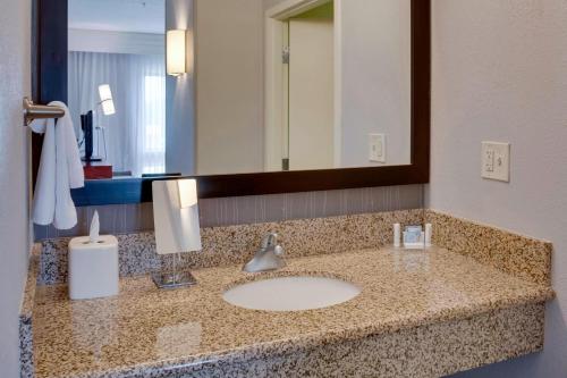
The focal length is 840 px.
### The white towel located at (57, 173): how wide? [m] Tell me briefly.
Looks like 0.11 metres.

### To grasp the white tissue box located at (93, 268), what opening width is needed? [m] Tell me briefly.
Something like 0.12 metres.

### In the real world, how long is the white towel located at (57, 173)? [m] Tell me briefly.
Looks like 0.29 metres.

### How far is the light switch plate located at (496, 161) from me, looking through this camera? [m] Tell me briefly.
Close to 2.39 metres.

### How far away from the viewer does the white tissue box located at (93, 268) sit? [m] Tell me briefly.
Maybe 2.12 metres.

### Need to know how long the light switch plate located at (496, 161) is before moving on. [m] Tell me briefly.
close to 0.11 metres

